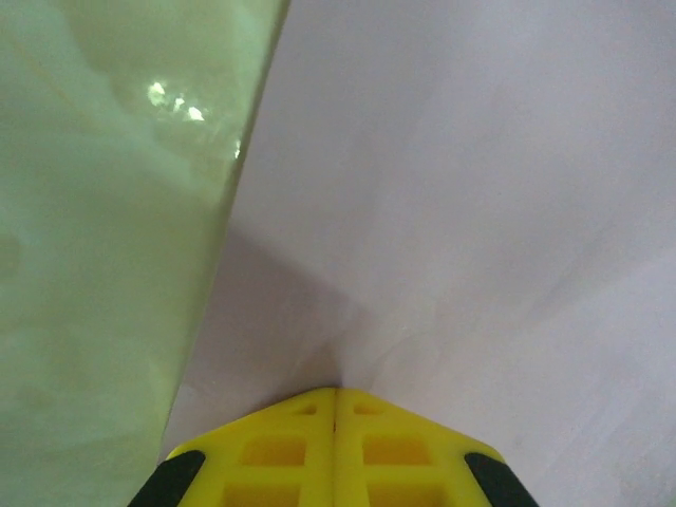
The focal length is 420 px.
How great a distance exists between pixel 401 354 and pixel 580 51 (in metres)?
0.071

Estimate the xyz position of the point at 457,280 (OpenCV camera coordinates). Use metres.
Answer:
(0.029, 0.005, 0.094)

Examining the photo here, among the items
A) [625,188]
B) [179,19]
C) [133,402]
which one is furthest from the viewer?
[625,188]

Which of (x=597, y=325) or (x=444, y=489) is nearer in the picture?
(x=444, y=489)

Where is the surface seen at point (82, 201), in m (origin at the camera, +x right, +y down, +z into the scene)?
(-0.030, -0.007, 0.050)

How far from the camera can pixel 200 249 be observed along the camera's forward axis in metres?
0.061

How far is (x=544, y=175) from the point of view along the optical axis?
3.55 inches

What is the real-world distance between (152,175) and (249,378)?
0.042 m

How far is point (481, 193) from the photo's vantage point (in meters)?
0.083

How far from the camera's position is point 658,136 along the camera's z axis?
10.5 centimetres

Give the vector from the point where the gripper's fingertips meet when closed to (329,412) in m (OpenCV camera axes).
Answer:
(-0.001, -0.005, -0.016)

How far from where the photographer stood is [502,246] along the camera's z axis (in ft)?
0.313

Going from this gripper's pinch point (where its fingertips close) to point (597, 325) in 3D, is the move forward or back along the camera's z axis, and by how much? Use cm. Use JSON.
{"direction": "forward", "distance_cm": 2.5}

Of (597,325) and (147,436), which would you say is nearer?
(147,436)

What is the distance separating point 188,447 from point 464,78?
0.244 feet

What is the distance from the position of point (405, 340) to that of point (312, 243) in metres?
0.039

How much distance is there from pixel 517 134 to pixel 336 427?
0.211 feet

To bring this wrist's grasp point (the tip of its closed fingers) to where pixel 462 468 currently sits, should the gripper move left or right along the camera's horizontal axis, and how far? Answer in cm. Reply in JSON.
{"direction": "right", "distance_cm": 1.8}

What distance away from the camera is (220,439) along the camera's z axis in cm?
6.8

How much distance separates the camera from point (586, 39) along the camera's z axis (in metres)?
0.077

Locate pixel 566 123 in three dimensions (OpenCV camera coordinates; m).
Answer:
(0.049, -0.028, 0.085)

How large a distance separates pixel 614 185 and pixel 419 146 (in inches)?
2.62

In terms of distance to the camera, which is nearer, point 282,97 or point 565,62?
point 282,97

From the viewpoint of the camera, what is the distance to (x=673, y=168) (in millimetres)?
107

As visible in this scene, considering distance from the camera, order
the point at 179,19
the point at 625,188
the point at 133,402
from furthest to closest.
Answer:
1. the point at 625,188
2. the point at 133,402
3. the point at 179,19

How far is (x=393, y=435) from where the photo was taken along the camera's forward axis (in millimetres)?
71

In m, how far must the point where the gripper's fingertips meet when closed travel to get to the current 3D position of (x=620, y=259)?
0.087
